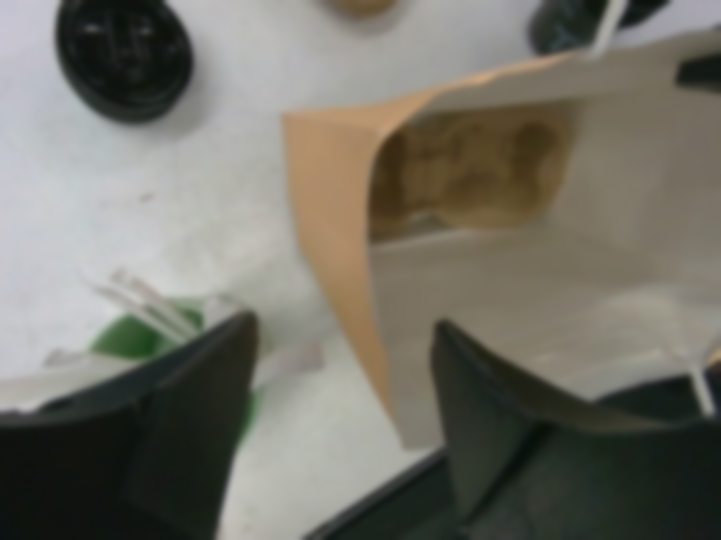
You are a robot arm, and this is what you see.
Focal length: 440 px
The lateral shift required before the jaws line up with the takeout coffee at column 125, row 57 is 176 mm left.
